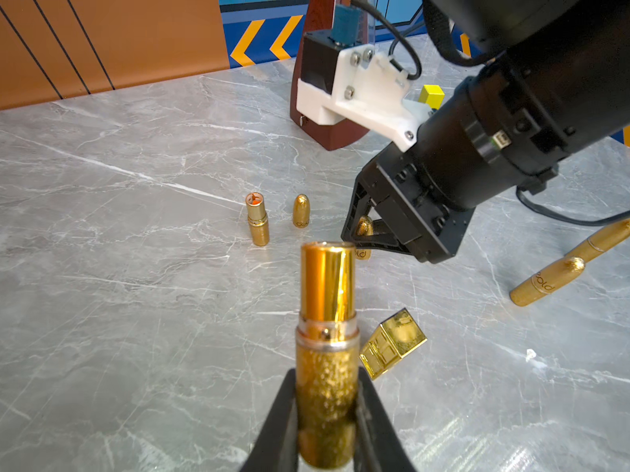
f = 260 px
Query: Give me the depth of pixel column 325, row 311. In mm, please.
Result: 73 millimeters
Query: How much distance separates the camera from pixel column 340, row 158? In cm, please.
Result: 37.0 centimeters
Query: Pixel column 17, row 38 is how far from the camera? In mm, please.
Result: 374 millimeters
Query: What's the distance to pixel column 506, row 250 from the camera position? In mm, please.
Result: 300 millimeters
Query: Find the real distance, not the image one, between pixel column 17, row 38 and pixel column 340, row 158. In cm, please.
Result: 46.3 centimeters
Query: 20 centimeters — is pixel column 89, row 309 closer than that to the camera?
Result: nope
